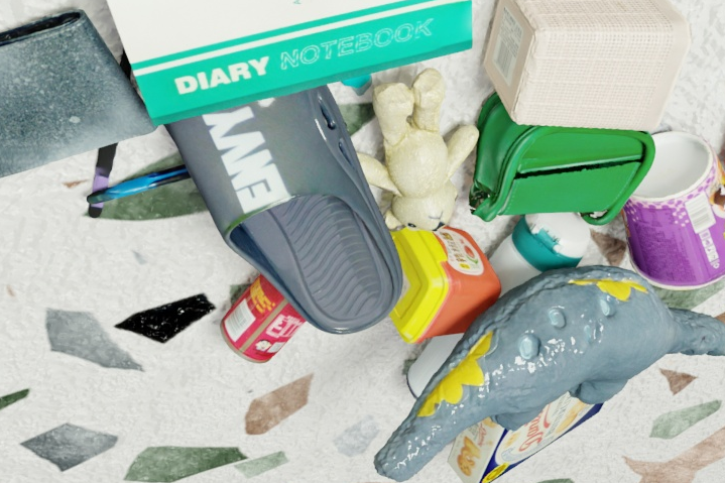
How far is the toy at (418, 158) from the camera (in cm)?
68.0
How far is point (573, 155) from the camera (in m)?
0.693
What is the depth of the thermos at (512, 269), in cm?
82.7
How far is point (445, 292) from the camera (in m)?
0.719
